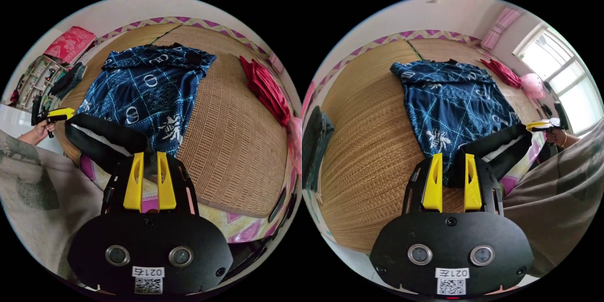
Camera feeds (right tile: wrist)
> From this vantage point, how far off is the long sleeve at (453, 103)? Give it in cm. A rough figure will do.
28 centimeters.
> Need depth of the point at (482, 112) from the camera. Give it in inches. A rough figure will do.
The point at (482, 112) sits about 13 inches away.
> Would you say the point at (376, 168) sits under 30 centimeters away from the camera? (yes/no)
yes
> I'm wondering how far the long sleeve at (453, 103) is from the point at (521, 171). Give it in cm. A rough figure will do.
I'd say 40 centimeters.
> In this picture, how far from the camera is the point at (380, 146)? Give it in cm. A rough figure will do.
I'd say 19 centimeters.
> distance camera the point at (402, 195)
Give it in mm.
It's about 182 millimeters away.
